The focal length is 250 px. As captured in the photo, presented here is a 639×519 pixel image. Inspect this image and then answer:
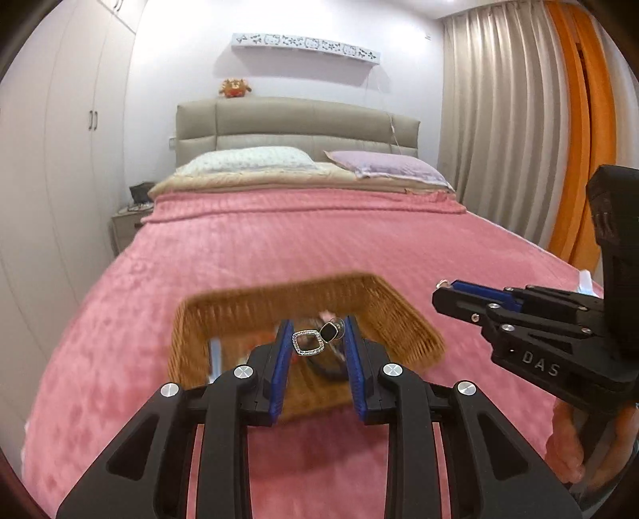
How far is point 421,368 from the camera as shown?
216 millimetres

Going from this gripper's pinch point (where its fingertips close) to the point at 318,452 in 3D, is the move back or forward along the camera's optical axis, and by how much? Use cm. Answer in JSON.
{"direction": "forward", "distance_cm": 5.3}

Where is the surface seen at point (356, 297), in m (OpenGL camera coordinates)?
(0.055, -0.051, -0.371)

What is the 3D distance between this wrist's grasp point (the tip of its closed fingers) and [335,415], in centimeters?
15.6

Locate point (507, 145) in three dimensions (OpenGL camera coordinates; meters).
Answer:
(1.458, 0.924, -1.324)

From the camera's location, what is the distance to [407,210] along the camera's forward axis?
42.61 inches

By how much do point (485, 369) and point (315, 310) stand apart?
0.886 feet

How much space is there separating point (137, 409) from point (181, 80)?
79.66 inches

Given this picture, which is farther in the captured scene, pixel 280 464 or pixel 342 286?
pixel 342 286

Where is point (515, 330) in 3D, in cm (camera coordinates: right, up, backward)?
(9.2, -3.1, -8.5)

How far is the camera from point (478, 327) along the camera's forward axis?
0.352 metres

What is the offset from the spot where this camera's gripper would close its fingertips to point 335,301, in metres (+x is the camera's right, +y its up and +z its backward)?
(0.023, -0.020, -0.230)

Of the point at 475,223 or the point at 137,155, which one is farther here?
the point at 137,155

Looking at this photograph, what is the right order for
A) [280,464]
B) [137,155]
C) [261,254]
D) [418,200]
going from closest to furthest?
1. [280,464]
2. [261,254]
3. [418,200]
4. [137,155]

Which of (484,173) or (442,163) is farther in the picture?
(442,163)

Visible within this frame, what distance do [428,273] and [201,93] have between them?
6.165 ft

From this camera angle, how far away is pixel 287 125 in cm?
148.0

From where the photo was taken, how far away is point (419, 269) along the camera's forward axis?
54.2 centimetres

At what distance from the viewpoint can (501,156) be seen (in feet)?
4.635

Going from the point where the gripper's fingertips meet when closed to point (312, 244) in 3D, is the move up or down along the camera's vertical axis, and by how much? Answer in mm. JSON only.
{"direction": "up", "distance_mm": 87}

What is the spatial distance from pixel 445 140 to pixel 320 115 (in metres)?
1.344

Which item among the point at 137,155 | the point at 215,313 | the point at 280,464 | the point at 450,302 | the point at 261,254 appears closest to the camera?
the point at 450,302

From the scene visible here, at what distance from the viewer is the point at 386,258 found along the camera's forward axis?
579 mm

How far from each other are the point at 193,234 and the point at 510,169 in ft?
6.783

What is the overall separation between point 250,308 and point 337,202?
792mm

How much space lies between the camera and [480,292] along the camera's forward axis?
5.79 inches

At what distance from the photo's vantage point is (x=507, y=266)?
23.54 inches
